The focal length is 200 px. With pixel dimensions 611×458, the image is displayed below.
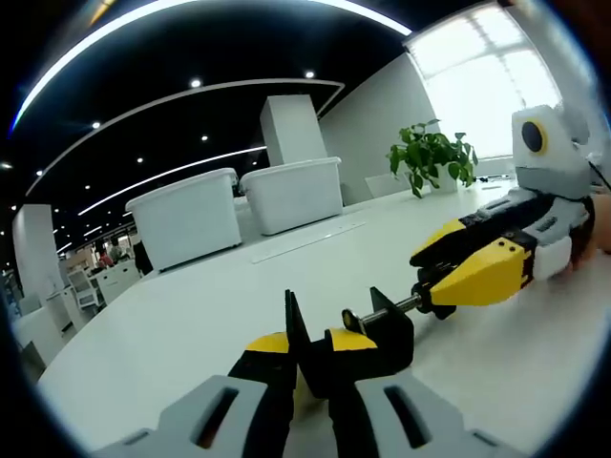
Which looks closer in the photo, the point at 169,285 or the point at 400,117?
the point at 169,285

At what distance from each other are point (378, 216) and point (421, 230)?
0.27 m

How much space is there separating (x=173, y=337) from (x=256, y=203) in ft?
1.95

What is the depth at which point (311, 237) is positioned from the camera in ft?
1.78

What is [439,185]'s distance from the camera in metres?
0.72

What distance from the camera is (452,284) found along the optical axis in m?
0.07

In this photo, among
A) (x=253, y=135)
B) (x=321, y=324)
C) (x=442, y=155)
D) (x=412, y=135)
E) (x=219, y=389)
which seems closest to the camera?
(x=219, y=389)

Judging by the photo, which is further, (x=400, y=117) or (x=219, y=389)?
(x=400, y=117)

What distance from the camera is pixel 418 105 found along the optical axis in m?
2.03

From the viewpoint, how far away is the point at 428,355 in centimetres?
8.9

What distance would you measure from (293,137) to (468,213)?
9.680 ft

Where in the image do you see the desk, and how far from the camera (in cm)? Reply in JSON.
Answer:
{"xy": [192, 315], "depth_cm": 22.0}

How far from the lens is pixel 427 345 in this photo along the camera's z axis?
97 mm

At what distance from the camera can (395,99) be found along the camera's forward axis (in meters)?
2.33

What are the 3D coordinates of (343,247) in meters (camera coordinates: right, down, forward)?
(0.059, 0.028, 0.368)

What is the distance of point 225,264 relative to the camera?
0.48 metres

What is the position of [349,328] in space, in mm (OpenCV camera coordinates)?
(19, 49, 92)

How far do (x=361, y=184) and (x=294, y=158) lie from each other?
1.53 metres
